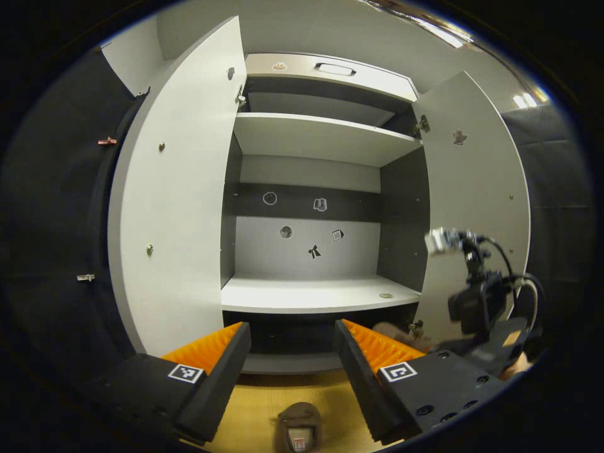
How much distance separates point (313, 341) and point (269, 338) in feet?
0.411

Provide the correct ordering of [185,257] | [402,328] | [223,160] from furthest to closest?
[402,328] → [223,160] → [185,257]

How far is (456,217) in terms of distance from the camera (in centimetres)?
33.1

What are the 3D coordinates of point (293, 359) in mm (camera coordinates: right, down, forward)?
(-15, 370, 393)

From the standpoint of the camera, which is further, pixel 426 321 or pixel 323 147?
pixel 323 147

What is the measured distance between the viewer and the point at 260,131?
17.75 inches

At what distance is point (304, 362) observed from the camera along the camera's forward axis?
385 mm

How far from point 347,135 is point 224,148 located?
309mm

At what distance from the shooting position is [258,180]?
24.51 inches

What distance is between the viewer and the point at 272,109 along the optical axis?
0.578m

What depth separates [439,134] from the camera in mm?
356

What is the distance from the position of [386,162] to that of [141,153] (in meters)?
0.668

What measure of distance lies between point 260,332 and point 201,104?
634 millimetres

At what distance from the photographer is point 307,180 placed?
64.0 centimetres

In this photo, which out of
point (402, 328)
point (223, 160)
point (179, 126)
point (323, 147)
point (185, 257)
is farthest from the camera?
point (323, 147)

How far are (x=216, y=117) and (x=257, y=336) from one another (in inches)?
23.91

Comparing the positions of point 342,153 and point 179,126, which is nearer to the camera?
point 179,126

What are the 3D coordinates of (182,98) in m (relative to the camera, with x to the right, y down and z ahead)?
(-0.116, -0.146, 0.134)

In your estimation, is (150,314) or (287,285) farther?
(287,285)

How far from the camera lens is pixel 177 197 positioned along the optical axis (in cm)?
17.4

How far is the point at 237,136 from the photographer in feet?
1.548

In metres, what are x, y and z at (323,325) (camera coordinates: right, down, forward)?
(0.075, 0.373, 0.594)

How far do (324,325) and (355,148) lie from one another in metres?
0.638
